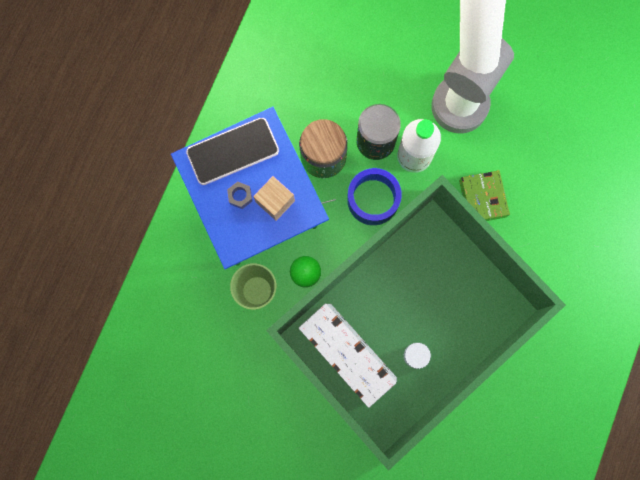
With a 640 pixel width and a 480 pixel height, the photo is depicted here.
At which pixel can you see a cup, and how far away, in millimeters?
(253, 286), 1416 millimeters

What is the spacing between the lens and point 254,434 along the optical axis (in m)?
1.374

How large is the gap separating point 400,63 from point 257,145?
354 millimetres

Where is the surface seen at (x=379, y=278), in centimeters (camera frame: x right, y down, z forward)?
(10.9, 7.0, 141.7)

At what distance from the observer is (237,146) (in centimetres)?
133.3

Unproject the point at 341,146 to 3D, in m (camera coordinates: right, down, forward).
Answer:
(0.038, -0.164, 1.359)

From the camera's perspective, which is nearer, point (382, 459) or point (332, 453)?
point (382, 459)

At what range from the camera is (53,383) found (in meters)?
1.994

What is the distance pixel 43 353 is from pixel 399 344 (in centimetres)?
105.9

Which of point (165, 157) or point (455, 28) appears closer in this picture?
point (455, 28)

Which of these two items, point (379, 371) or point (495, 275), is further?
point (495, 275)

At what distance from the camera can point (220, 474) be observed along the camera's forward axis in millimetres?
1363

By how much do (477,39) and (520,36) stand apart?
1.318 ft

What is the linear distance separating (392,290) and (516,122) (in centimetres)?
39.9

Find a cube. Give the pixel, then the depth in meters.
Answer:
(274, 198), 1.277 meters

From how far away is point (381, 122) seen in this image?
135.7cm

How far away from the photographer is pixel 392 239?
1429mm

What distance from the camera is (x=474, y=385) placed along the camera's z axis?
126.8 centimetres

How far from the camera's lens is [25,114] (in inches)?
83.50
